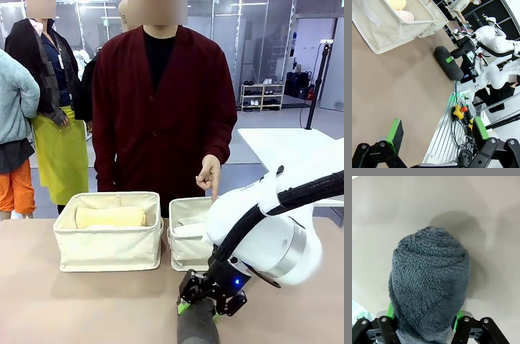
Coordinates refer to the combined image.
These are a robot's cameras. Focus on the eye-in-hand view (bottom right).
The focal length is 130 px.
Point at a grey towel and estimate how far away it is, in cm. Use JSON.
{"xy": [430, 286], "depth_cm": 9.1}
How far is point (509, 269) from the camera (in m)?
0.120
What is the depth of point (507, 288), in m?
0.127
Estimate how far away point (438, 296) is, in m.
0.092
